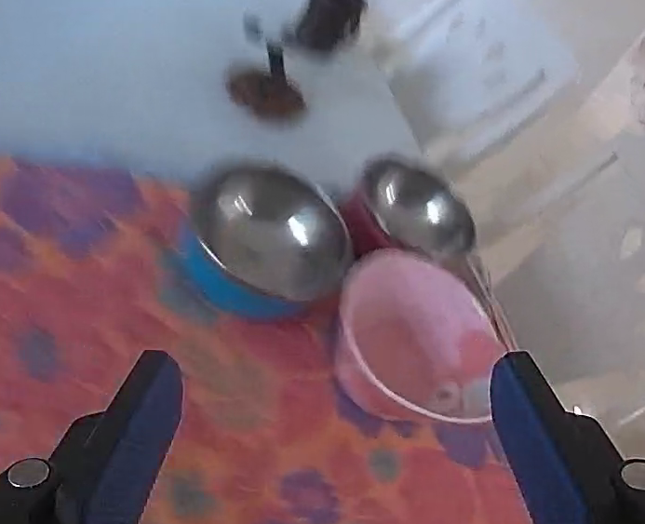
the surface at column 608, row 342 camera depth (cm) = 70.6
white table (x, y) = column 13, row 10
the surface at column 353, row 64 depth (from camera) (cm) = 75.6
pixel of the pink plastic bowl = column 413, row 336
